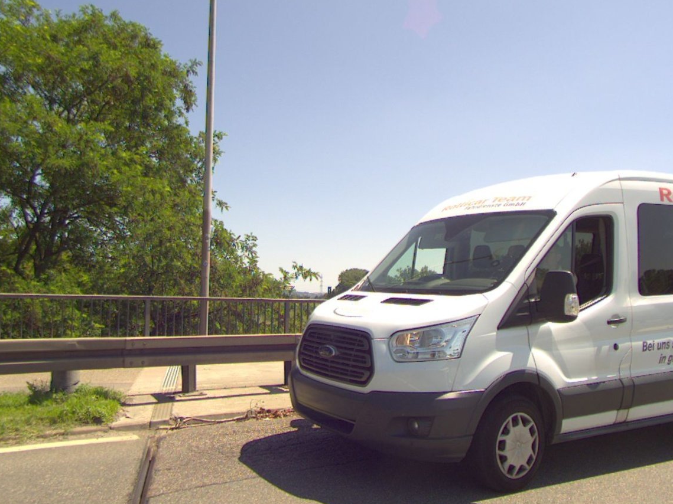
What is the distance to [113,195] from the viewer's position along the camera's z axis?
514 inches

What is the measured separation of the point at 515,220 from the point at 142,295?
22.5 ft

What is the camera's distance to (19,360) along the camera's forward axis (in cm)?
512

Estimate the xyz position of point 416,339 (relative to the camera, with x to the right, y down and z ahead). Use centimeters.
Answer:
(57, 62, 433)

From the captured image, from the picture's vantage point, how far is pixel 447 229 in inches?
245

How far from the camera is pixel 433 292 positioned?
4.88 meters

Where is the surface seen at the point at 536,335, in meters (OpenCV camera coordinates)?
(1.44, 0.59, 4.38)

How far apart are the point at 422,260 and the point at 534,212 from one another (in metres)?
1.30

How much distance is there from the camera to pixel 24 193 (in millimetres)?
11217

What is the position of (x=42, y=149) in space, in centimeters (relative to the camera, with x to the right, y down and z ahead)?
(-559, -189, 1062)

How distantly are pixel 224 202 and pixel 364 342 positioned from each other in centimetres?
1067

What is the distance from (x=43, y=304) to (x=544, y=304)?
734 cm

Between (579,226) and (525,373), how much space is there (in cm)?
136

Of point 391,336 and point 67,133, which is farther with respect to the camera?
point 67,133

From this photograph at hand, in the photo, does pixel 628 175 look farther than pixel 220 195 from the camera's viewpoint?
No

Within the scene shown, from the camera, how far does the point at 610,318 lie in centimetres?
484

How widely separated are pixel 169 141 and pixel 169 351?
8463 millimetres

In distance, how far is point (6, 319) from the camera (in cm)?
780

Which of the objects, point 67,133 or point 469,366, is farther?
point 67,133

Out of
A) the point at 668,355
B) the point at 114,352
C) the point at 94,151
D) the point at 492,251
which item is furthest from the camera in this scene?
the point at 94,151

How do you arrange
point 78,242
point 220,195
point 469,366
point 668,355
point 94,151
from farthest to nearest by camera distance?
point 220,195, point 78,242, point 94,151, point 668,355, point 469,366

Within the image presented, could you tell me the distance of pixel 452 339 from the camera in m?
4.48

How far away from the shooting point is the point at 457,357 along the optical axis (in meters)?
4.23
